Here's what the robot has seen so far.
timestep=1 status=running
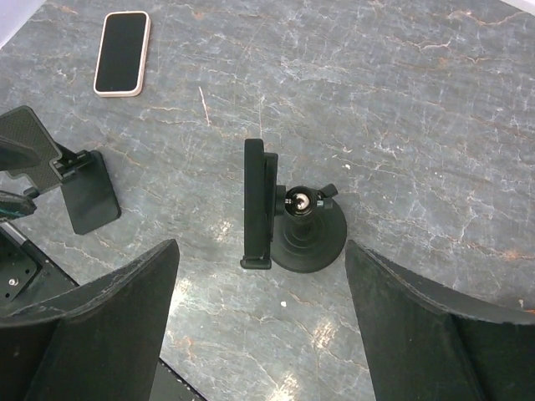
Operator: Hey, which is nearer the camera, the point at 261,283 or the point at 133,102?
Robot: The point at 261,283, it seems.
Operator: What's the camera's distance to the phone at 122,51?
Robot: Depth: 52.0 cm.
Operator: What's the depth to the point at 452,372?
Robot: Looks like 6.5 cm.
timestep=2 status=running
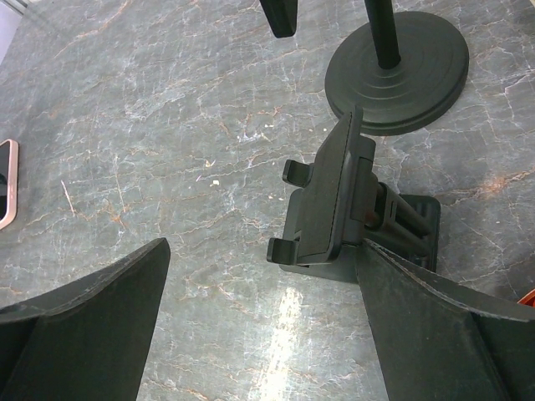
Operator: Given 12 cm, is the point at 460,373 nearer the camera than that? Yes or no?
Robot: Yes
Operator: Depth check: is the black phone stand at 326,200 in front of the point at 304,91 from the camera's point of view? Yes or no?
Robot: Yes
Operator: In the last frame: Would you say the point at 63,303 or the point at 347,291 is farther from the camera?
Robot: That's the point at 347,291.
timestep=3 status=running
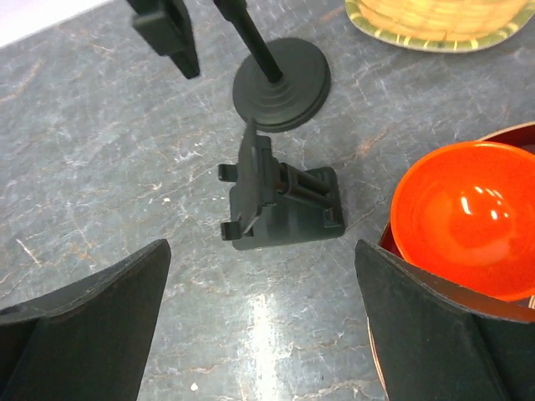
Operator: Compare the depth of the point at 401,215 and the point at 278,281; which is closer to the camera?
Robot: I'd say the point at 401,215.
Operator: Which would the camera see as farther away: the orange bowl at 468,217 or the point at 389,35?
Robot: The more distant is the point at 389,35.
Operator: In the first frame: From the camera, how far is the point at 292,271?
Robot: 42.5 cm from the camera.
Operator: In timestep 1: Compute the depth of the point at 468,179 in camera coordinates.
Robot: Estimated at 43.0 cm.
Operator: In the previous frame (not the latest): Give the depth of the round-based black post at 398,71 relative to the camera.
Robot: Roughly 25.7 cm from the viewpoint.
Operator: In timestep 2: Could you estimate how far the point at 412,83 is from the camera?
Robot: 25.1 cm, roughly.
